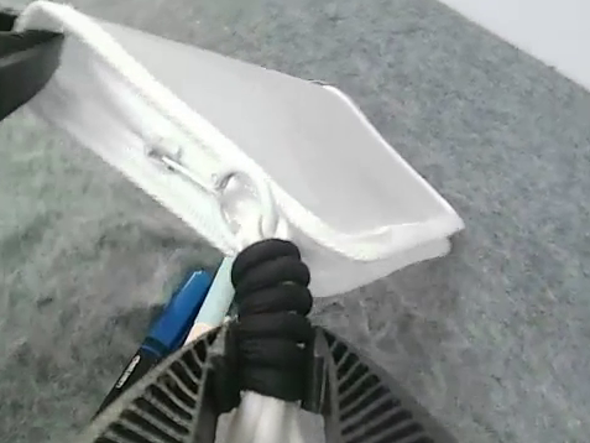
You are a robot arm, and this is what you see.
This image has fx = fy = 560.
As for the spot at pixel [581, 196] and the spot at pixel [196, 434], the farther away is the spot at pixel [581, 196].
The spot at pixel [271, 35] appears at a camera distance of 16.8in.
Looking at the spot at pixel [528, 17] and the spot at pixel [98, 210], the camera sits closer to the spot at pixel [98, 210].
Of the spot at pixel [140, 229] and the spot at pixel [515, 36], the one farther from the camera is the spot at pixel [515, 36].
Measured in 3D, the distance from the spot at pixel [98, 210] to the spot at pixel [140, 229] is 1.0in.
